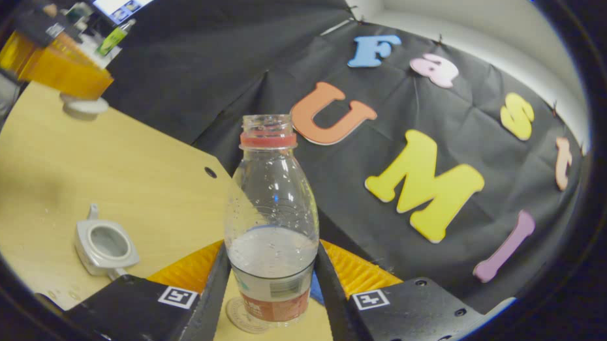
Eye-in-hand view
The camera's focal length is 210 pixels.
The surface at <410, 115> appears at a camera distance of 29.8 inches.
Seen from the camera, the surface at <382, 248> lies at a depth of 23.2 inches.
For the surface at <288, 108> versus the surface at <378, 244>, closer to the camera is the surface at <378, 244>.
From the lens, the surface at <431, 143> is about 26.7 inches away.
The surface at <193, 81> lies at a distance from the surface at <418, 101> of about 42.1 inches.
